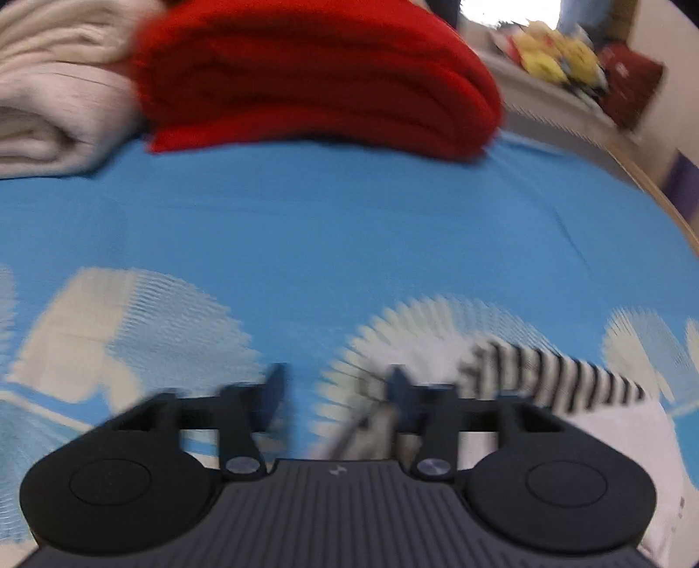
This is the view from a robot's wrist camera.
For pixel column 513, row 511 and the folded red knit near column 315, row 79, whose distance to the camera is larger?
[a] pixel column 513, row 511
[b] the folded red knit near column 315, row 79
b
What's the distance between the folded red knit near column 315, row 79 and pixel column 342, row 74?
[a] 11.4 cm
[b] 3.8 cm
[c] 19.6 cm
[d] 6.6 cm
b
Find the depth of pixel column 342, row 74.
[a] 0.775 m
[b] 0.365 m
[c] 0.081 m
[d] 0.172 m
b
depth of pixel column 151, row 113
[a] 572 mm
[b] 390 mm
b
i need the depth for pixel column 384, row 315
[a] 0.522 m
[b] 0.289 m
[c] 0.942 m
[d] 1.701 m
b
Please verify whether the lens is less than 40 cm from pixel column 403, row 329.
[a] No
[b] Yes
b
